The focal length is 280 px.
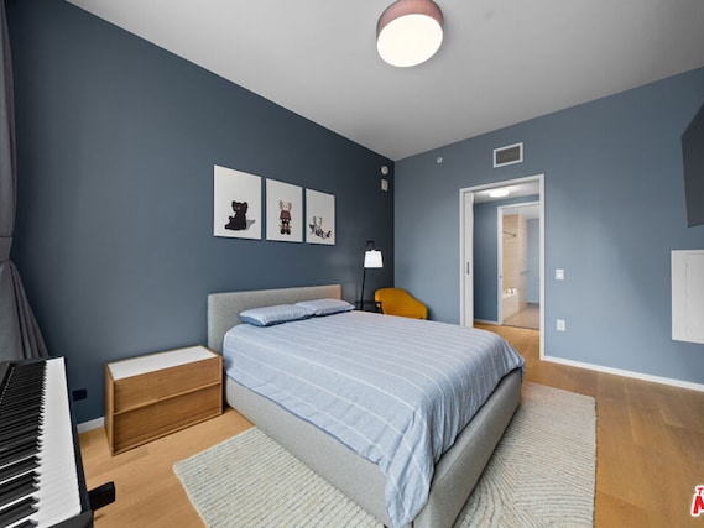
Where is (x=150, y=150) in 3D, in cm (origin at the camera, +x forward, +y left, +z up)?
(218, 157, 89)

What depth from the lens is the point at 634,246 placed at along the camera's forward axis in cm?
274

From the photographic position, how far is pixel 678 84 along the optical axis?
99.4 inches

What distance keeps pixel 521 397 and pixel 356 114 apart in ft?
10.8

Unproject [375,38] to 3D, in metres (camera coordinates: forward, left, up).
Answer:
(2.15, -0.18, 1.73)

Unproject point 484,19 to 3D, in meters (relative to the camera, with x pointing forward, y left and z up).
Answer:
(1.95, -0.92, 1.72)

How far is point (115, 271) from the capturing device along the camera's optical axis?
2.03 m

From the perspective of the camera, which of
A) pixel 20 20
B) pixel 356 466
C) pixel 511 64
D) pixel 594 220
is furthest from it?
pixel 594 220

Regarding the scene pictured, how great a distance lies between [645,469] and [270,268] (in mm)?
3071

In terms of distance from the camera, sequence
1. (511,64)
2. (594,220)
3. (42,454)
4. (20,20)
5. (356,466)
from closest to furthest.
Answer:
(42,454)
(356,466)
(20,20)
(511,64)
(594,220)

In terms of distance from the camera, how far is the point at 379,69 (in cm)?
248

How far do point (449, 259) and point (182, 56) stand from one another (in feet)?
12.1

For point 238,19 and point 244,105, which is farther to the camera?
point 244,105

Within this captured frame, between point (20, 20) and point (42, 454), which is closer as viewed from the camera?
point (42, 454)

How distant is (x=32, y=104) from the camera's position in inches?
69.4

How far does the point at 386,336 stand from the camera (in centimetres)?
203

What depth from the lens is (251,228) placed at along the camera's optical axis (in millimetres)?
2760

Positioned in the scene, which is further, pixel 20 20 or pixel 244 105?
pixel 244 105

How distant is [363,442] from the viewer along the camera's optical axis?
1271mm

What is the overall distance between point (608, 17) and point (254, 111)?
2.92 m

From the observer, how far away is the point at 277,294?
2.89 m

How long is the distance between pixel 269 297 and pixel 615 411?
305 centimetres

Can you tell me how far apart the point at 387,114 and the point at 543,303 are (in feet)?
9.41
